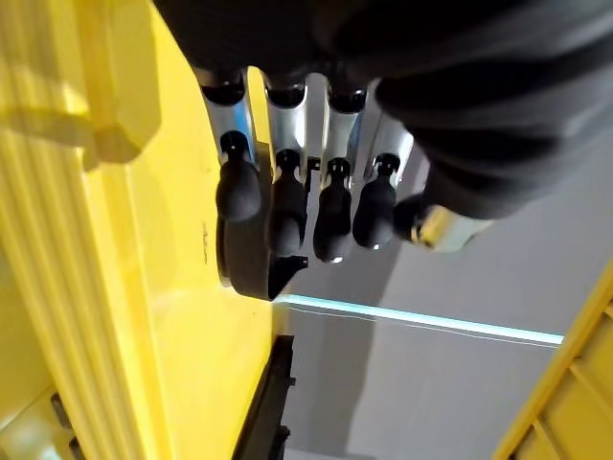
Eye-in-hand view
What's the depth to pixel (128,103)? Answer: 15.3 cm.
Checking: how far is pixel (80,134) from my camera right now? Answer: 13.5 cm.
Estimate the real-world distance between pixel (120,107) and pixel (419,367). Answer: 107.2 cm.
